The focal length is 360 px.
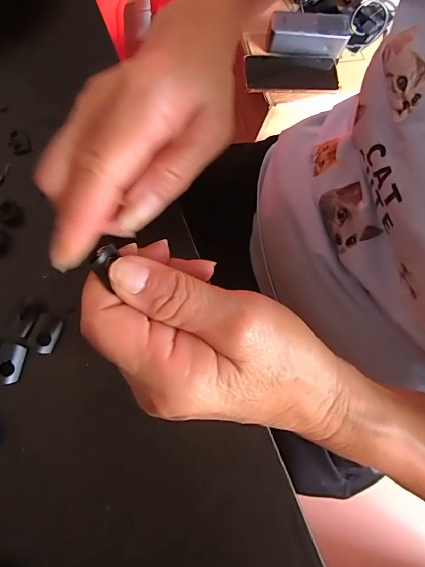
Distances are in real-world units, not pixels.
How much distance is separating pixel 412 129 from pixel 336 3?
1.953ft

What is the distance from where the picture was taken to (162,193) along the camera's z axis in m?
0.163

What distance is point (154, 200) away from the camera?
163mm

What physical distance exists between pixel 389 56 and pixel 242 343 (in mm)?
190

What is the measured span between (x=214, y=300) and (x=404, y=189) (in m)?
0.143

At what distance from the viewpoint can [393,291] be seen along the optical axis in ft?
0.889

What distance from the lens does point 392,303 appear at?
27.3 cm

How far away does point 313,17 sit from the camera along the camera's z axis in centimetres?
53.2

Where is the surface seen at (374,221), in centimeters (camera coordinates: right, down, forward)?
(11.2, -5.3, 26.8)

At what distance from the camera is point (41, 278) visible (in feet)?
0.713

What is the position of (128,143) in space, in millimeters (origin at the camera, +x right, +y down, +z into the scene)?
(-35, -60, 135)

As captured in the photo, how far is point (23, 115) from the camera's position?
0.233 m

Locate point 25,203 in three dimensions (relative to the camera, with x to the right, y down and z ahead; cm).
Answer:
(-12.6, -5.8, 22.2)

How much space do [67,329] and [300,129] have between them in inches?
11.79

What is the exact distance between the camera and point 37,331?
204 millimetres

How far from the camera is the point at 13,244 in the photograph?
0.223 metres
